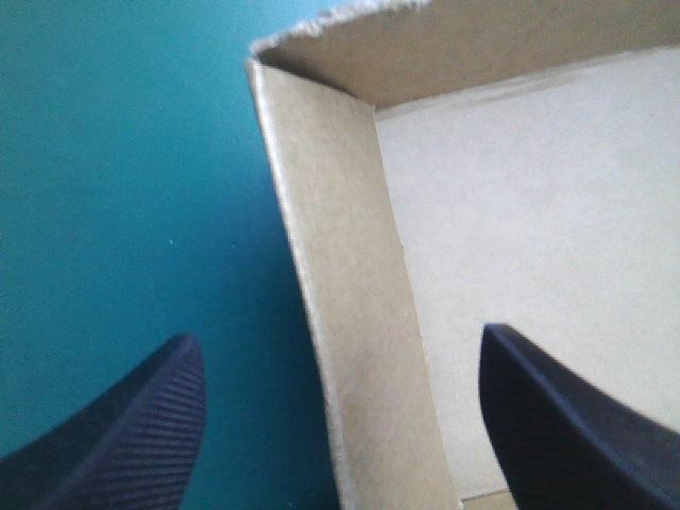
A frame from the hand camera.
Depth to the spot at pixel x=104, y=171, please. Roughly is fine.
24 cm
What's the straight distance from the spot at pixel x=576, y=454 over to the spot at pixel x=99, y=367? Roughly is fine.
23 cm
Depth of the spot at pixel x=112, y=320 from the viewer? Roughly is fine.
25 cm
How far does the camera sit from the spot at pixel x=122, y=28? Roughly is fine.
24 cm
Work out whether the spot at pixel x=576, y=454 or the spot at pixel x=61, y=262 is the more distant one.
the spot at pixel x=61, y=262
